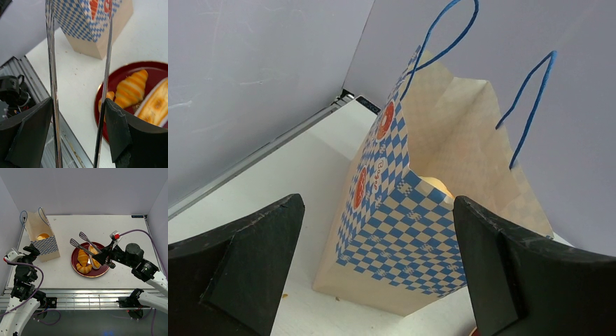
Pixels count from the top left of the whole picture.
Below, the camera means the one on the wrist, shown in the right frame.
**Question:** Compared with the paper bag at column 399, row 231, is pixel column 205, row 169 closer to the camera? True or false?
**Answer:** False

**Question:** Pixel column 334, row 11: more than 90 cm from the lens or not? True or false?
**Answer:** False

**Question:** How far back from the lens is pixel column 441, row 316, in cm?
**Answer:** 44.8 cm

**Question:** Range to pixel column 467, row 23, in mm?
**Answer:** 569 mm

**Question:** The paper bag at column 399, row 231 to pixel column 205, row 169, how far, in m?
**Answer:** 0.350 m

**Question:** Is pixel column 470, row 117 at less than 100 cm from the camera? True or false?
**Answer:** True

